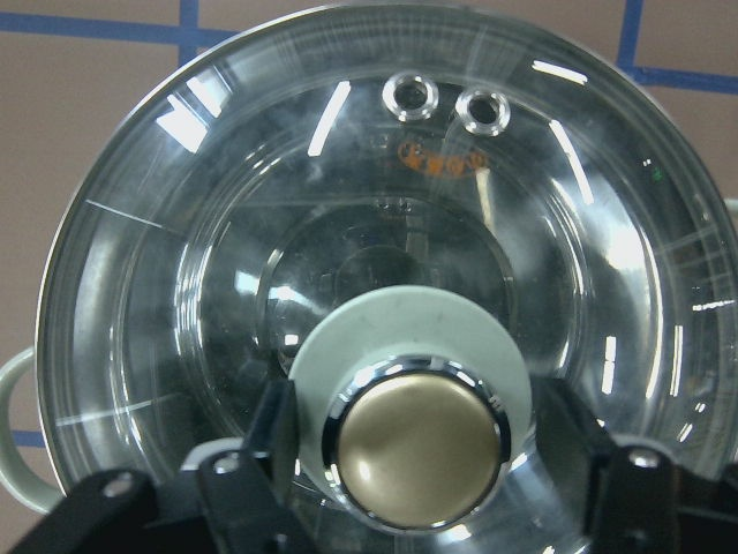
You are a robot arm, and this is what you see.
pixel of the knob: column 416, row 444
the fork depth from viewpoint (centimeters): fork not found
